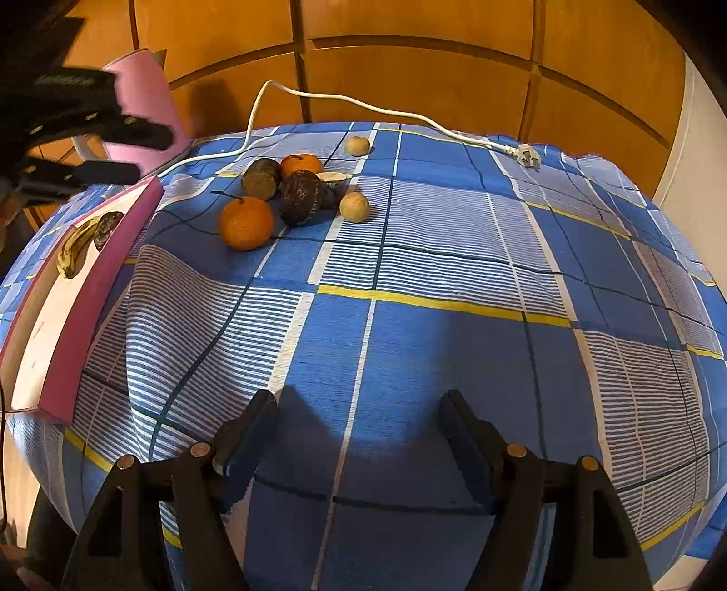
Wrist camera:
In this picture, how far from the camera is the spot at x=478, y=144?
About 31.8 centimeters
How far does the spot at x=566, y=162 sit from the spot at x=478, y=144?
About 18.3 centimeters
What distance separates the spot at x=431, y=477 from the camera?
About 9.5 centimeters
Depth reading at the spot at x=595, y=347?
About 12.7 centimeters
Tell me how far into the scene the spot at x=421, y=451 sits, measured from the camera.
About 10.2 centimeters
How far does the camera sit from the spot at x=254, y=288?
About 16.2 centimeters
